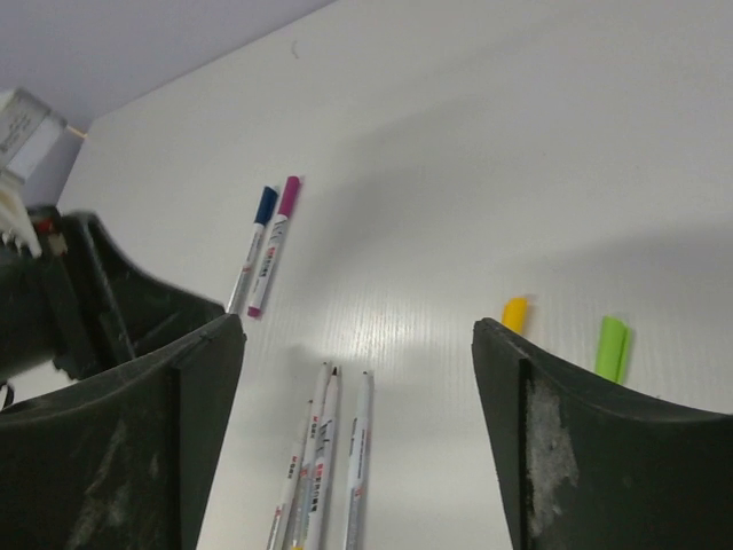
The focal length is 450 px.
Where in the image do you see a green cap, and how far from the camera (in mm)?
(611,346), 246 mm

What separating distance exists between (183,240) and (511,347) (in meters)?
0.470

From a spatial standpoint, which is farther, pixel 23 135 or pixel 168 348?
pixel 23 135

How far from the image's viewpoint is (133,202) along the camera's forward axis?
1.971 ft

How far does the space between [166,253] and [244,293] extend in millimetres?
154

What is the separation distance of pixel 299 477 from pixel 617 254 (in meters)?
0.258

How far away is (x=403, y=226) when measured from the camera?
14.16 inches

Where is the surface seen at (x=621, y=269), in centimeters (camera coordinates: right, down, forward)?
(14.6, -0.1, 26.6)

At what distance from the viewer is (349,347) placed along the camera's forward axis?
1.117 ft

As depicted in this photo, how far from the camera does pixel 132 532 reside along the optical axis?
82mm

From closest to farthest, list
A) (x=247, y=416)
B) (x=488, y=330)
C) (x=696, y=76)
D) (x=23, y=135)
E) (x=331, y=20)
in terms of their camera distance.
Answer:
(x=488, y=330) → (x=23, y=135) → (x=696, y=76) → (x=247, y=416) → (x=331, y=20)

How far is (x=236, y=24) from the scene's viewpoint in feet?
1.918

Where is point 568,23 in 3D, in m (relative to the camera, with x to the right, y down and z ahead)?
(0.154, -0.198, 0.355)

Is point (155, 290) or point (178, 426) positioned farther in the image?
point (155, 290)

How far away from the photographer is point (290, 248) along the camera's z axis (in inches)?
16.33

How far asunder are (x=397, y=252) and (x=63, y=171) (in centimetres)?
75.6

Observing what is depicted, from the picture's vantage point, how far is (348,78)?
47.0cm

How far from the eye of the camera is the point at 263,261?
416 mm

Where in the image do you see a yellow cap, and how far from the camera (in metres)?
(514, 313), 0.280 metres
